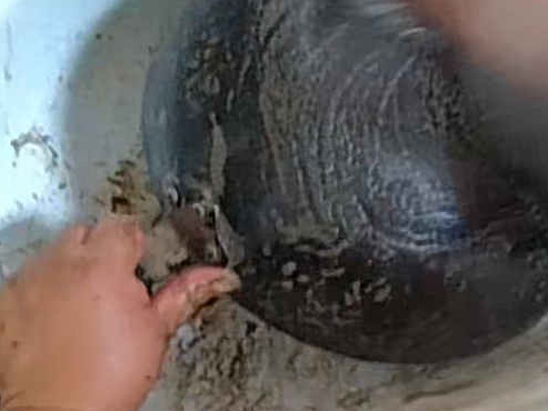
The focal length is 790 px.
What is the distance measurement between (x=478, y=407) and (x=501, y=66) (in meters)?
0.180

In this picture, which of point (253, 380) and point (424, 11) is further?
point (253, 380)

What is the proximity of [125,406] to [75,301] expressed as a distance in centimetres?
5.8

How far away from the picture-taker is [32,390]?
0.380 metres

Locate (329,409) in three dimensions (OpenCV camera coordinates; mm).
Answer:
(33, 122, 462)

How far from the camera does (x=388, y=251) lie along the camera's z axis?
0.393m

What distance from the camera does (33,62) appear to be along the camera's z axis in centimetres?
52.7

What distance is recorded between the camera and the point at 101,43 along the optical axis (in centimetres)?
56.9

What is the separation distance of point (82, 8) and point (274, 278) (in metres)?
0.233

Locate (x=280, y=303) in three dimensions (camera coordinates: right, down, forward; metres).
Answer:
(0.004, 0.053, 0.421)

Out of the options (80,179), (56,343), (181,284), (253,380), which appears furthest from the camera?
(80,179)

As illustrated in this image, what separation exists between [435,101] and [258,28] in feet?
0.318

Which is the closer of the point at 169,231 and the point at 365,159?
the point at 365,159

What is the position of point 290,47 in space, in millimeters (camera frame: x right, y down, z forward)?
(8, -78, 412)

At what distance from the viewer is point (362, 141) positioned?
394 mm

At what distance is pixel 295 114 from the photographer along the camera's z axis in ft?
1.308

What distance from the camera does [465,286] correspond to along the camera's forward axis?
40.4 centimetres

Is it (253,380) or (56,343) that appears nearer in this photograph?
(56,343)

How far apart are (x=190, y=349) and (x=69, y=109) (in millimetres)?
184

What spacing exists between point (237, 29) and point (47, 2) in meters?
0.150

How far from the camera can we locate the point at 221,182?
41.1cm

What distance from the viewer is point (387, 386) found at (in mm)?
470

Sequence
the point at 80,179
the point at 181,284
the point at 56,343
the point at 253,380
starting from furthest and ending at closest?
1. the point at 80,179
2. the point at 253,380
3. the point at 181,284
4. the point at 56,343
